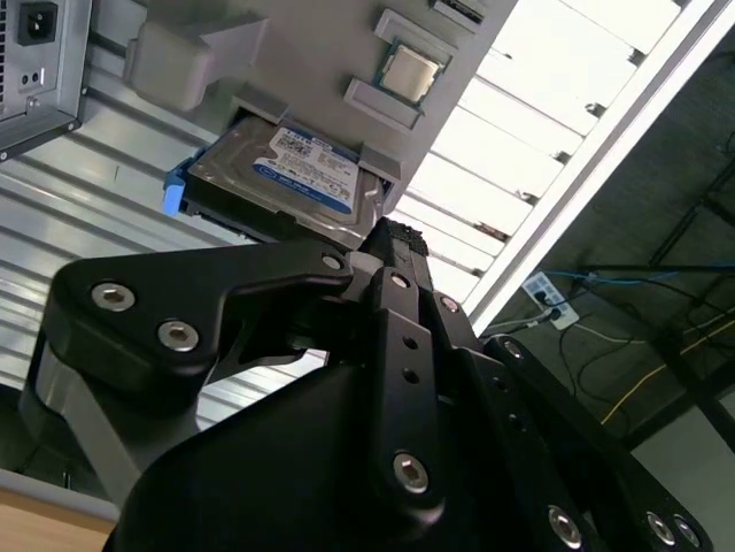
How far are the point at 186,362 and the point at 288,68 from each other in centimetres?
30.0

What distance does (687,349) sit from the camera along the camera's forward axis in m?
1.397

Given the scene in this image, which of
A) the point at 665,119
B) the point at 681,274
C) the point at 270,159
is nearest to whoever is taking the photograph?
the point at 270,159

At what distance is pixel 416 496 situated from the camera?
2.38 inches

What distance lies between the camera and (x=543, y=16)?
12.01 inches

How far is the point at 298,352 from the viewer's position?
108 mm

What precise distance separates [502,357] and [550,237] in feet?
1.008

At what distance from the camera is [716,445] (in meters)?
1.448

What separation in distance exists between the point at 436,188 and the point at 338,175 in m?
0.112

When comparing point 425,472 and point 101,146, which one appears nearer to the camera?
point 425,472

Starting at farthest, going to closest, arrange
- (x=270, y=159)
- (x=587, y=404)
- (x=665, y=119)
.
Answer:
(x=587, y=404)
(x=665, y=119)
(x=270, y=159)

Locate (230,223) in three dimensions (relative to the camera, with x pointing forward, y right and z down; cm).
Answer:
(22.3, -6.6, -2.5)

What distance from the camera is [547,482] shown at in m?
0.072

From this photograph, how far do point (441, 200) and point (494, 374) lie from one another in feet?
0.973

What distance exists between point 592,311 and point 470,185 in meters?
1.218

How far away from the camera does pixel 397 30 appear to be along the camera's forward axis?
29.7 centimetres

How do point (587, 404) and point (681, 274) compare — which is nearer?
point (681, 274)

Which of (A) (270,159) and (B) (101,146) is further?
(B) (101,146)

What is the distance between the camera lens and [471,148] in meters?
0.355

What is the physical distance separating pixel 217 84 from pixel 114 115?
0.299 feet

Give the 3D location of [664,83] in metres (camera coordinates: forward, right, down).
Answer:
(0.322, 0.214, -0.136)

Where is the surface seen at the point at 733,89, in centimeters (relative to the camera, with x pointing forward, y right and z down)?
(106.6, 87.0, -43.7)

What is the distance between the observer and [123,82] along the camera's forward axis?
1.106 ft
